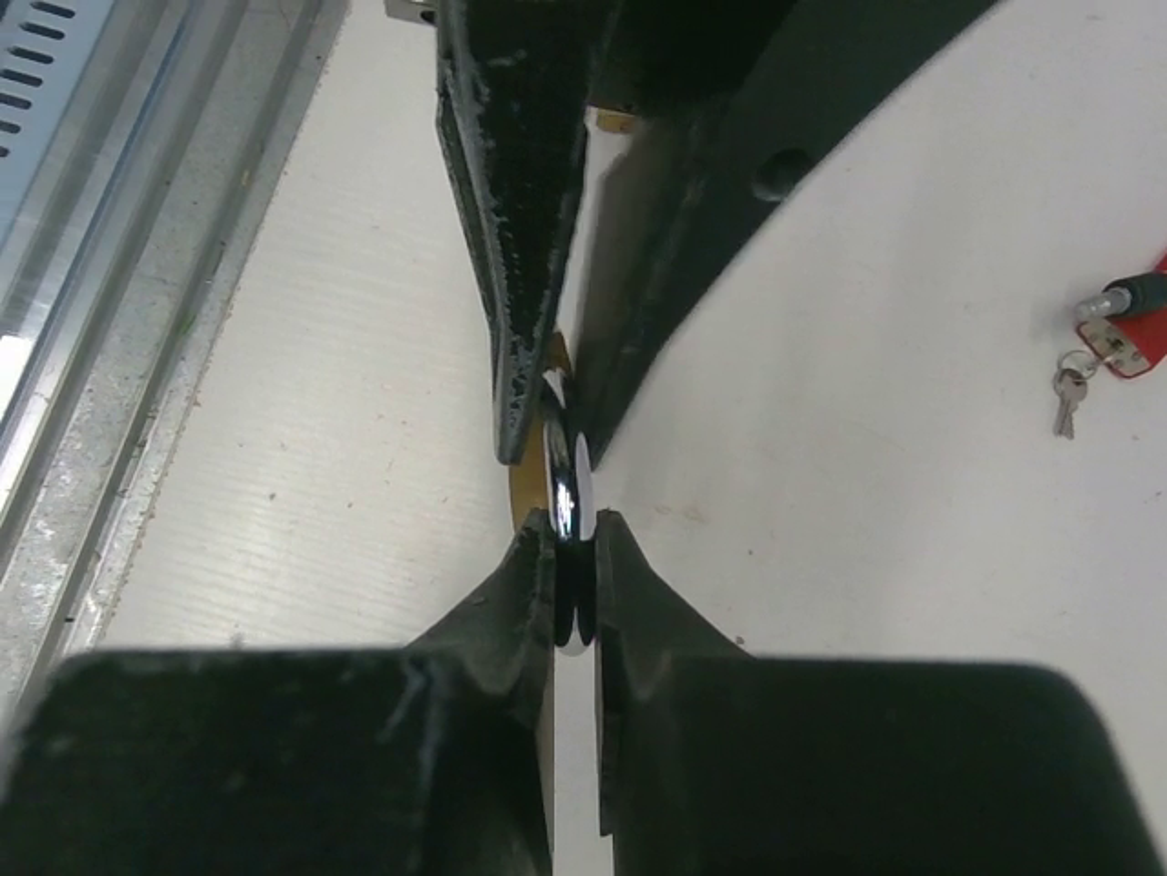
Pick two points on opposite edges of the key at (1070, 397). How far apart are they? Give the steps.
Physical span ≈ 3.2 cm
Endpoints: (1070, 369), (1070, 438)
Span in pixels = 438 - 369 = 69 px
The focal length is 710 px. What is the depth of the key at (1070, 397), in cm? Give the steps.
Distance = focal length * physical span / span in pixels = 710 * 3.2 / 69 = 32.9 cm
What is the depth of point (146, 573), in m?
0.259
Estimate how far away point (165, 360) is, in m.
0.276
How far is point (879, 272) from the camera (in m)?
0.321
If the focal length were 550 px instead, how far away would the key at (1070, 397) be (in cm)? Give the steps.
Distance = focal length * physical span / span in pixels = 550 * 3.2 / 69 = 25.5 cm
